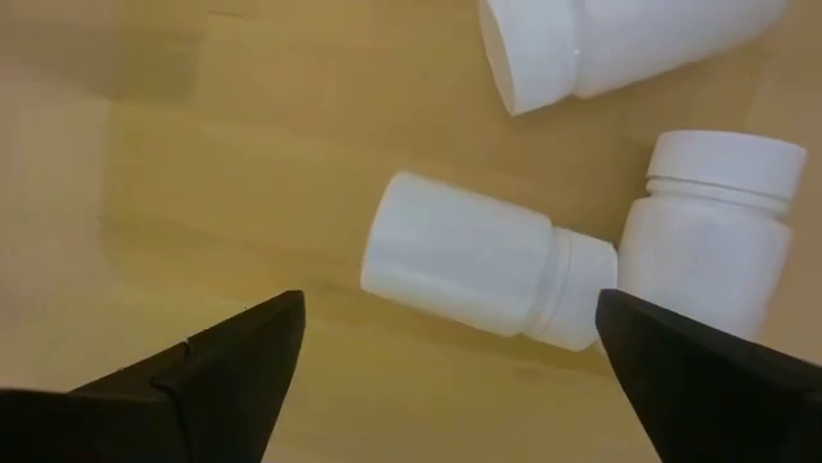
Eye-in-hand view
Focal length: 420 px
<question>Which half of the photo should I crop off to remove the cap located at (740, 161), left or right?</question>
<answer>Right.</answer>
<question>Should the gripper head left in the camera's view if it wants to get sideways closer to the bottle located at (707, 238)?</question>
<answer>No.</answer>
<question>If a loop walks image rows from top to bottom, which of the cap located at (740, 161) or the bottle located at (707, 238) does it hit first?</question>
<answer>The cap.</answer>
